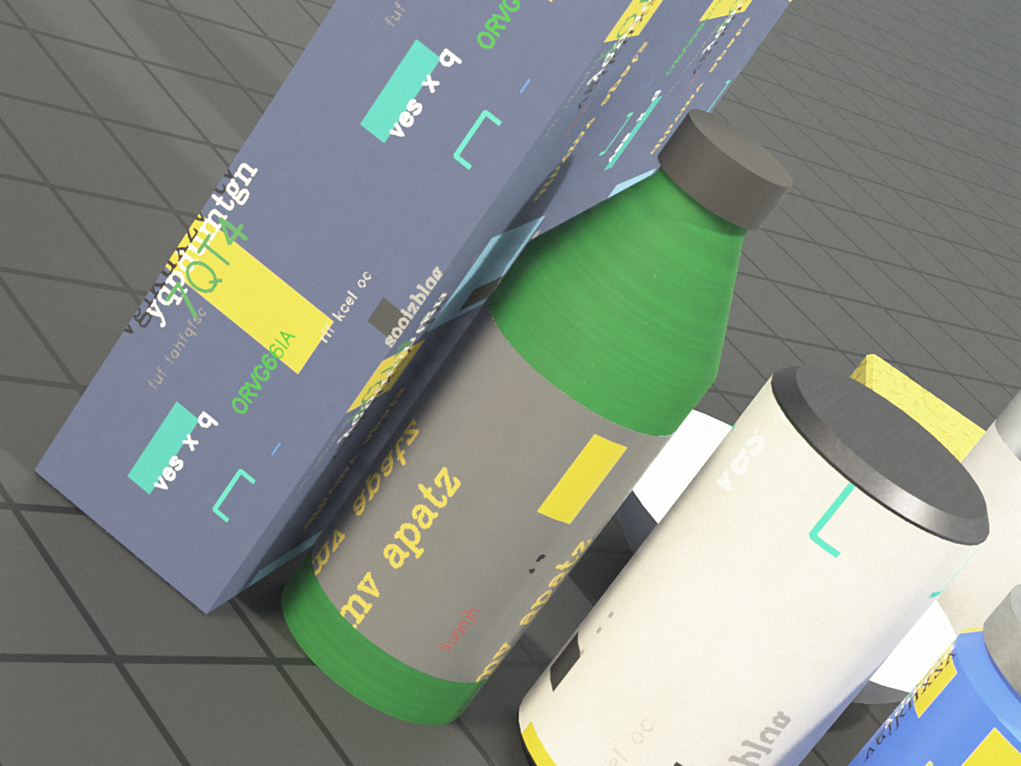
* **measured depth of the point at [545, 513]:** 22.8 inches
* **camera depth of the bottle at [533, 431]:** 22.5 inches
* **d(the bottle at [533, 431], the can at [764, 588]):** 2.7 inches
* **deeper of the point at [943, 414] and the can at [764, 588]:** The point at [943, 414]
* **distance from camera to the point at [654, 2]:** 21.5 inches
